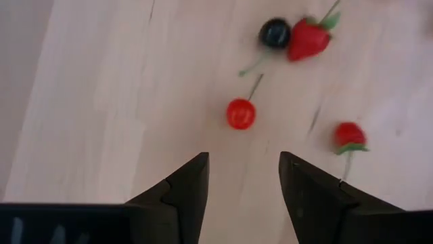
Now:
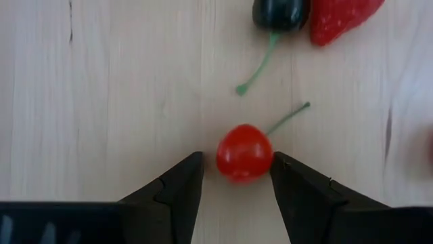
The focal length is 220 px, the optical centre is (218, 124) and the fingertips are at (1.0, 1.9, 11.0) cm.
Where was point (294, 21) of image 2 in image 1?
[279, 44]
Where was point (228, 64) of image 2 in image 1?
[238, 57]
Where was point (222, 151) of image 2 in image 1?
[229, 111]
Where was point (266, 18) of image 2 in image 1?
[266, 38]
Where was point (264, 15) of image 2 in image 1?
[265, 36]
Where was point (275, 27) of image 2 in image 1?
[270, 44]
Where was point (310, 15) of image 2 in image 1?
[289, 43]
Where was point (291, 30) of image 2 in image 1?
[277, 48]
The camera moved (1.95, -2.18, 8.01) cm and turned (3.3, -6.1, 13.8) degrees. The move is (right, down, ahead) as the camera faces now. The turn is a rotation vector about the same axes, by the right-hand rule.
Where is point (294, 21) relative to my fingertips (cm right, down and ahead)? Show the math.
Match in image 1: (279, 44)
Lens distortion: small
Corrected for the turn = (279, 44) rotated by (-3.3, 6.1, -13.8) degrees = (283, 41)
Disparity in y = 41 - 21 = 20 px
Pixels from centre = 41 - 124 = -83 px
Depth = (focal length * move down - pixels from centre * move ahead) / disparity = (220 * (-2.18) - (-83) * 8.01) / 20 = (-479.6 - (-664.83)) / 20 = 185.23 / 20 = 9.3 cm
Right of the camera = (x - centre x) * depth / focal length = (294 - 218) * 9.3 / 220 = 3.2 cm
Down from the camera = (y - centre y) * depth / focal length = (21 - 124) * 9.3 / 220 = -4.4 cm
Offset = (right, down, depth) - fingertips = (3.2, -4.4, 9.3) - (1.0, 1.9, 11.0) = (2.2, -6.3, -1.7) cm
Between the fingers? no
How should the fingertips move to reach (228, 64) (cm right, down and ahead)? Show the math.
Match in image 1: (238, 57)
Lens distortion: small
Corrected for the turn = (238, 57) rotated by (-3.3, 6.1, -13.8) degrees = (246, 64)
Disparity in x = 246 - 228 = 18 px
Pixels from centre = 246 - 218 = 28 px
Depth = (focal length * move right - pixels from centre * move ahead) / disparity = (220 * 1.95 - 28 * 8.01) / 18 = (429 - 224.28) / 18 = 204.72 / 18 = 11.4 cm
Right of the camera = (x - centre x) * depth / focal length = (228 - 218) * 11.4 / 220 = 0.5 cm
Down from the camera = (y - centre y) * depth / focal length = (64 - 124) * 11.4 / 220 = -3.1 cm
Offset = (right, down, depth) - fingertips = (0.5, -3.1, 11.4) - (1.0, 1.9, 11.0) = (-0.5, -5.0, 0.4) cm
Between the fingers? no
